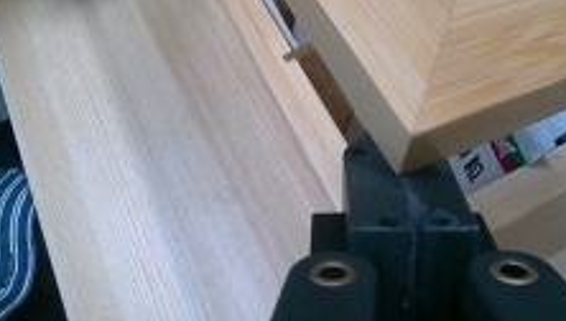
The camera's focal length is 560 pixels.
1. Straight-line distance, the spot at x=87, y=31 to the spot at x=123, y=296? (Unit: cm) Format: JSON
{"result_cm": 15.1}
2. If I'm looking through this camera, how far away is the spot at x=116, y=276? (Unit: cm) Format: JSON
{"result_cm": 24.0}
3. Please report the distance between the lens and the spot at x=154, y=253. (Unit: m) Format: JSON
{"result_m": 0.240}
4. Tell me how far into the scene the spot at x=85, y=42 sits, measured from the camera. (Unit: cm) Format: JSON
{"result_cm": 30.6}
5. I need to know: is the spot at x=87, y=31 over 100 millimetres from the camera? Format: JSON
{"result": true}
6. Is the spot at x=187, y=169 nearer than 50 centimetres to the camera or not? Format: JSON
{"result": true}
